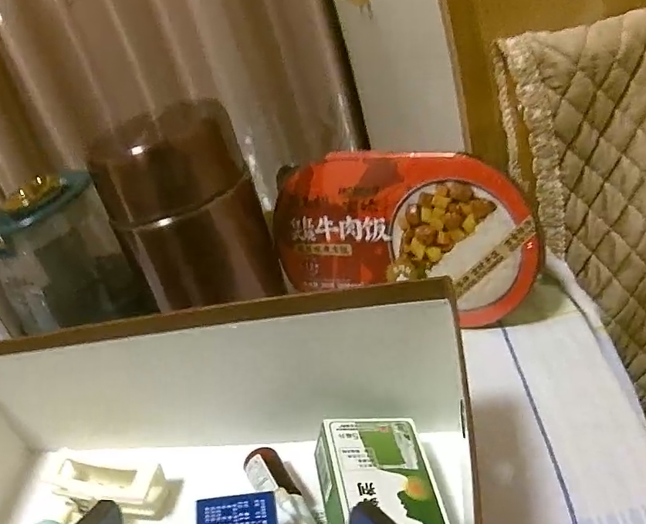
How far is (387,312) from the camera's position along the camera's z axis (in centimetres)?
30.1

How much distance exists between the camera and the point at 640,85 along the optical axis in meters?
0.436

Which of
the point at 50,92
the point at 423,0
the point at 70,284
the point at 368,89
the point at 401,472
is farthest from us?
the point at 50,92

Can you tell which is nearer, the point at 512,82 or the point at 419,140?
the point at 512,82

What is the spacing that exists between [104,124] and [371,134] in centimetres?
63.8

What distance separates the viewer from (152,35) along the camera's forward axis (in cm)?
119.3

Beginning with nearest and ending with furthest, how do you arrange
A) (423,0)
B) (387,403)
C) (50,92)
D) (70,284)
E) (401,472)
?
(401,472), (387,403), (70,284), (423,0), (50,92)

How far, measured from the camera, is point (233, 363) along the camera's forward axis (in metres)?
0.330

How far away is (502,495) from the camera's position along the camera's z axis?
30.3 centimetres

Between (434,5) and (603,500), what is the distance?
40.9 cm

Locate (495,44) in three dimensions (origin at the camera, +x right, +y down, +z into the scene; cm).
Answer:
(14.7, -18.5, 44.6)

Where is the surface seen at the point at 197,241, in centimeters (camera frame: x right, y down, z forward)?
(-8.8, -1.6, 40.5)

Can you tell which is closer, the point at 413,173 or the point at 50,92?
the point at 413,173

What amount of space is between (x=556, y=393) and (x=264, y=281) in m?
0.230

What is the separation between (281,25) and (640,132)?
3.254 feet

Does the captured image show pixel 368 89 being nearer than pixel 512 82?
No

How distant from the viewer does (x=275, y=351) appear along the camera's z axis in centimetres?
32.3

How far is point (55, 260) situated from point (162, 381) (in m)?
0.161

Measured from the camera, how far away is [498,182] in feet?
1.260

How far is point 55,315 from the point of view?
44.7cm

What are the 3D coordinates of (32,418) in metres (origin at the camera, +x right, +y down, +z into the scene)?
(-0.217, 0.113, 0.383)

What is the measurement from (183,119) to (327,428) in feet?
0.769

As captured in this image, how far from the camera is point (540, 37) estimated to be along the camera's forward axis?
1.405ft
